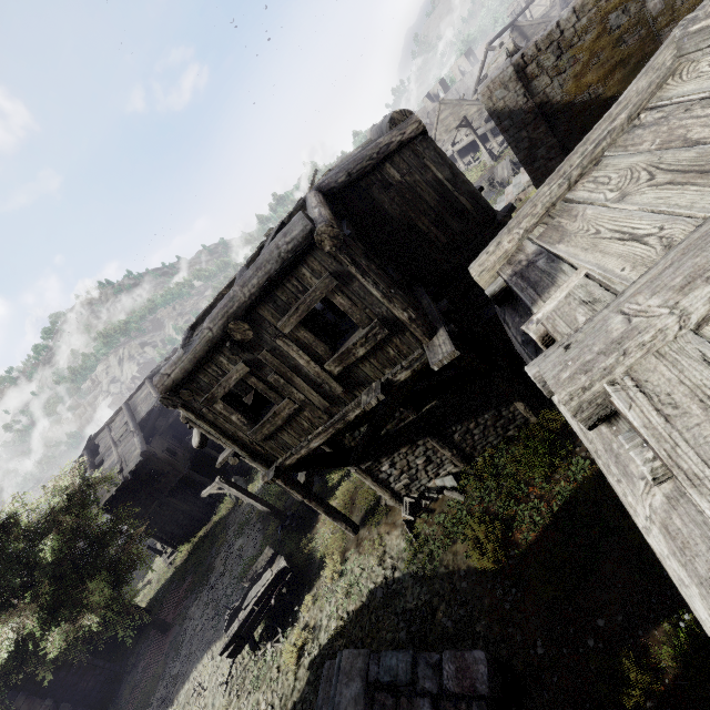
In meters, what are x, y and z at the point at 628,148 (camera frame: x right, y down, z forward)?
(2.18, -1.65, 2.83)

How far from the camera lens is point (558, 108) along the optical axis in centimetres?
1265

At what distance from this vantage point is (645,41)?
10930mm

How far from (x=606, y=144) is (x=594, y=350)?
2463 millimetres

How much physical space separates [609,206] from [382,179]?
18.3 ft

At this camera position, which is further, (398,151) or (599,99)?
(599,99)

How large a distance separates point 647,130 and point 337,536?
13.7 metres

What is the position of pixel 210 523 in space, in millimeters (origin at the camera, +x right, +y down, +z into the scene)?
(-10393, 12065, 25484)

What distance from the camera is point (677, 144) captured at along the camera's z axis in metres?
2.36

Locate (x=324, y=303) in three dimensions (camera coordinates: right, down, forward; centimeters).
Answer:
(-92, -155, 1068)

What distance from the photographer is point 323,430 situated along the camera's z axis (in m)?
7.31

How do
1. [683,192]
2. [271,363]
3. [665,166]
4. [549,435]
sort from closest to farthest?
[683,192] < [665,166] < [271,363] < [549,435]

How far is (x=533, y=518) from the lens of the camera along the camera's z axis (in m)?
7.86

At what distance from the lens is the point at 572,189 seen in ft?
10.6

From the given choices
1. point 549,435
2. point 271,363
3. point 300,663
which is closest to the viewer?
point 271,363

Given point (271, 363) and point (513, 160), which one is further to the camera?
point (513, 160)

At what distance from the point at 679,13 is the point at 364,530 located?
60.2 ft

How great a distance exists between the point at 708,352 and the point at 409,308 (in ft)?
15.5

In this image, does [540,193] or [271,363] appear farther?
[271,363]

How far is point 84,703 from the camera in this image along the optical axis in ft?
62.8

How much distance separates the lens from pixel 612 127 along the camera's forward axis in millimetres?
3057

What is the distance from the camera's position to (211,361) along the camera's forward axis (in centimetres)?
665

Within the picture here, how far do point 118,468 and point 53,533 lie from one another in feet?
35.6
